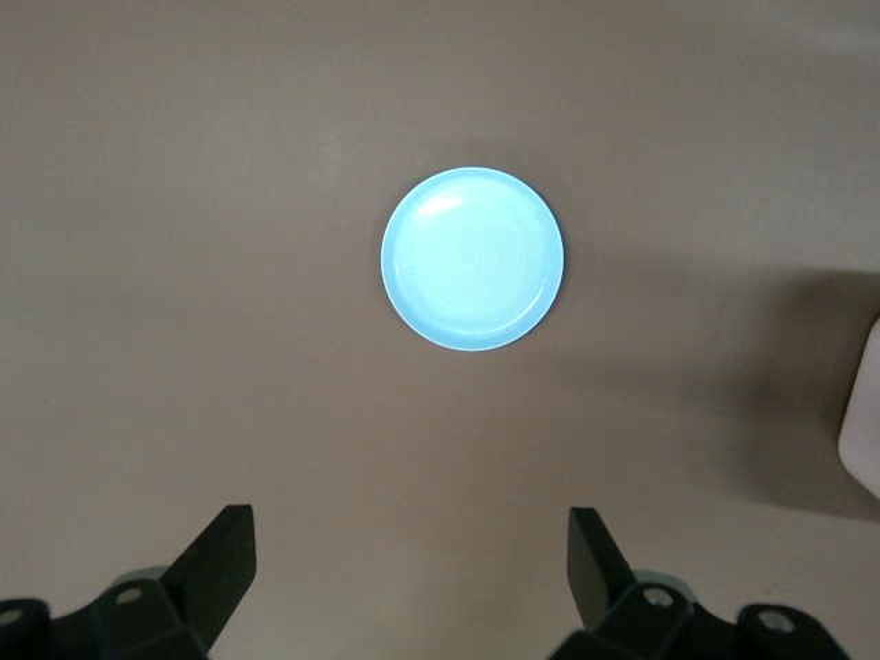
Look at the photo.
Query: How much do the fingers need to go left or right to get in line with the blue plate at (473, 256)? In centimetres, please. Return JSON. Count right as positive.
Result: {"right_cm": 4.0}
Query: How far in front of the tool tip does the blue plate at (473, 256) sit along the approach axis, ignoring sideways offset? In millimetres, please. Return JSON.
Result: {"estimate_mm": 402}
